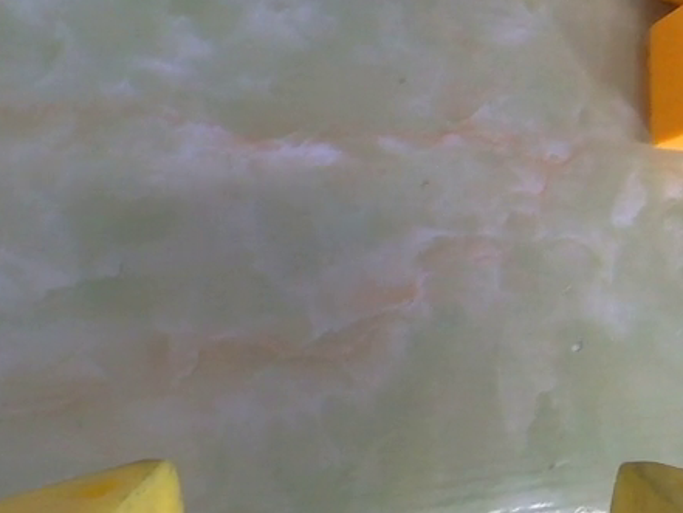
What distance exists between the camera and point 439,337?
0.138 m

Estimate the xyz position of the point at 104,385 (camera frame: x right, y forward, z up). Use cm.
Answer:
(-4.7, 12.5, -2.6)

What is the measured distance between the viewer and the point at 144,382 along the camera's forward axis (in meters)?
0.126

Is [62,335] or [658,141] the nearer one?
[62,335]

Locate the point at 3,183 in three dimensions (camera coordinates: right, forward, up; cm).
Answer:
(-6.6, 12.5, 1.4)

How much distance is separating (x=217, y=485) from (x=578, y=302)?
9.3cm

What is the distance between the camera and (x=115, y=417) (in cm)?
12.5

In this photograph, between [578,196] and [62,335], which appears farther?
[578,196]

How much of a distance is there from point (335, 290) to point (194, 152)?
4.2 centimetres

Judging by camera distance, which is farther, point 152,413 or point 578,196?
point 578,196

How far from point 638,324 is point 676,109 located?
5.3 centimetres

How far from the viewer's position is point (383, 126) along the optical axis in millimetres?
140

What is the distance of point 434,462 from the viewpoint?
136 mm

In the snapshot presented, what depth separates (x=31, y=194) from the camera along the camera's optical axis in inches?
4.94

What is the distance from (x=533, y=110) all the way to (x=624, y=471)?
9.1 centimetres

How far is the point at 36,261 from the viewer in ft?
0.409

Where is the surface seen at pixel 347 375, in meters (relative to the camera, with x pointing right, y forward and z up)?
(0.002, 0.134, -0.026)

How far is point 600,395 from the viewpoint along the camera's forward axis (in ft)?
0.473

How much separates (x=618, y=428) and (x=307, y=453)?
0.252 ft

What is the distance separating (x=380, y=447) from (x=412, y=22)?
0.098 meters

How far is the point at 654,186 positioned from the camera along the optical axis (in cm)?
15.1
